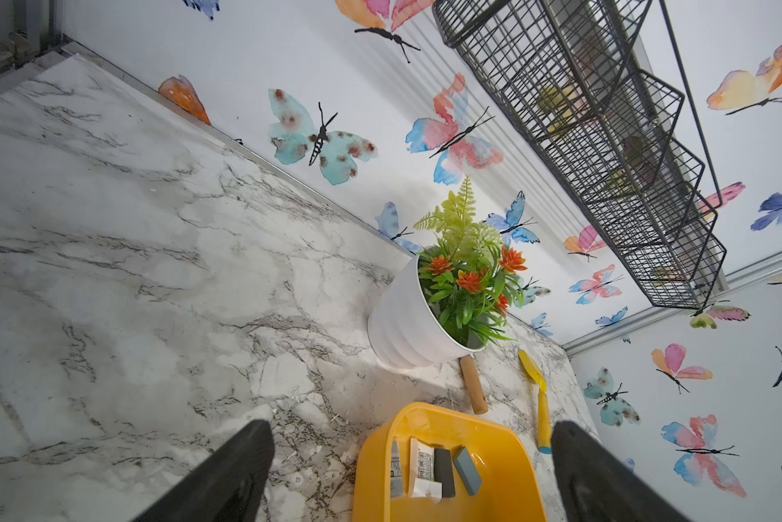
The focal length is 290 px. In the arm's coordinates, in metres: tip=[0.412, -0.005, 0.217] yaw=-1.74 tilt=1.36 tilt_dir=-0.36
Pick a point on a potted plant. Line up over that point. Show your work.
Potted plant: pixel (462, 298)
Spot straight below the gripper: (209, 518)
Gap right in the picture ≈ 0.135 m
Gap up in the picture ≈ 0.173 m
Picture right, in the arm's axes = (cos(yaw), sin(yaw)) = (cos(-1.74), sin(-1.74)) = (-0.168, -0.986)
Picture up, in the arm's axes = (-sin(yaw), cos(yaw)) = (0.986, -0.168)
Move = gap right · picture right + gap up · picture up = 0.135 · (-0.168, -0.986) + 0.173 · (0.986, -0.168) = (0.148, -0.162) m
Goal = tip + move = (0.412, -0.005) + (0.148, -0.162) = (0.560, -0.167) m
Length of the move = √(0.148² + (-0.162)²) = 0.219 m
Lined up to begin with (within 0.02 m)? 0.219 ≥ 0.02, so no
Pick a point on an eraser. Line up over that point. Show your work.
Eraser: pixel (465, 466)
Spot straight below the gripper: (209, 518)
Gap right in the picture ≈ 0.265 m
Gap up in the picture ≈ 0.071 m
Picture right, in the arm's axes = (cos(yaw), sin(yaw)) = (cos(-1.74), sin(-1.74)) = (-0.168, -0.986)
Picture up, in the arm's axes = (-sin(yaw), cos(yaw)) = (0.986, -0.168)
Move = gap right · picture right + gap up · picture up = 0.265 · (-0.168, -0.986) + 0.071 · (0.986, -0.168) = (0.025, -0.273) m
Goal = tip + move = (0.412, -0.005) + (0.025, -0.273) = (0.437, -0.278) m
Length of the move = √(0.025² + (-0.273)²) = 0.274 m
Lined up to begin with (within 0.02 m)? 0.274 ≥ 0.02, so no
